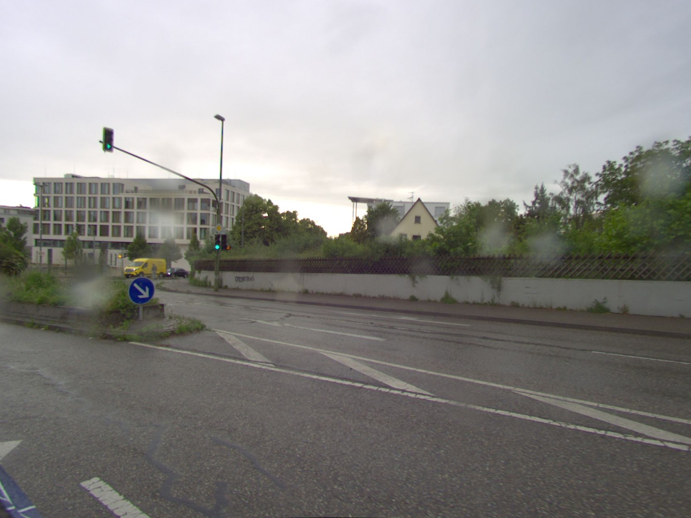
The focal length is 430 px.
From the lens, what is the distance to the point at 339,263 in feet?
62.9

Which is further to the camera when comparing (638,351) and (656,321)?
(638,351)

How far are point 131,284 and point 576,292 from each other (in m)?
12.0

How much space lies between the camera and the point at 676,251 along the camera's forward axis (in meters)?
12.3

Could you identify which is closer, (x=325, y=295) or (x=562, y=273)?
(x=562, y=273)

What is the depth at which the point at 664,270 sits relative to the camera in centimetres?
1170

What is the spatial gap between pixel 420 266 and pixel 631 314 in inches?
271

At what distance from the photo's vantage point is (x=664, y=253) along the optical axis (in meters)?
12.7

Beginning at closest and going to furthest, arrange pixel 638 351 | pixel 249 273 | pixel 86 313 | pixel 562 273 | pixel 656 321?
1. pixel 86 313
2. pixel 656 321
3. pixel 638 351
4. pixel 562 273
5. pixel 249 273

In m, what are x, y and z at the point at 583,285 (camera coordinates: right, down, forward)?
(6.93, 0.77, 12.81)

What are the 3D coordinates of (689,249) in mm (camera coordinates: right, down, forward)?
(9536, -255, 12230)

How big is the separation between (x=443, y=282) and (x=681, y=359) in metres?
6.94

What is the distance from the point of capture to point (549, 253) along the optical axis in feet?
48.6

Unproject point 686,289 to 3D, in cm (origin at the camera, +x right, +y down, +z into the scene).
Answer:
(867, 76, 1126)

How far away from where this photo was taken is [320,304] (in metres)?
16.6

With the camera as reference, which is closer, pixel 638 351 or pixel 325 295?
pixel 638 351

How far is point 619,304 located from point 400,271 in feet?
25.3

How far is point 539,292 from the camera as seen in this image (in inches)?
536

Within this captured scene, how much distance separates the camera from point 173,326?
8844 millimetres

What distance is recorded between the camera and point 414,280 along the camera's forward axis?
16.5 metres

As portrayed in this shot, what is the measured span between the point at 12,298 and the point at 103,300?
4485mm

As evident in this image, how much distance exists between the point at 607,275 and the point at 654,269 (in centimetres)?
109

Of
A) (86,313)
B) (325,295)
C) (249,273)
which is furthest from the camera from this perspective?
(249,273)
